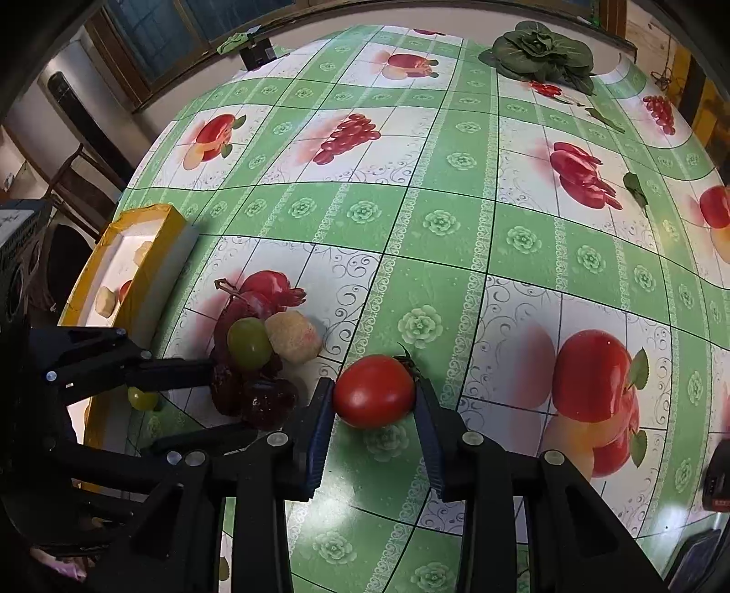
To pick up the red tomato near column 376, row 392, how wide is it across? Round it. 3 centimeters
Depth to the red tomato near column 376, row 392, please. Round it. 10 centimeters
What's the as-the-crow-flies distance from the pale peeled fruit near column 295, row 338 to the red tomato near column 376, row 392? Round it. 5 centimeters
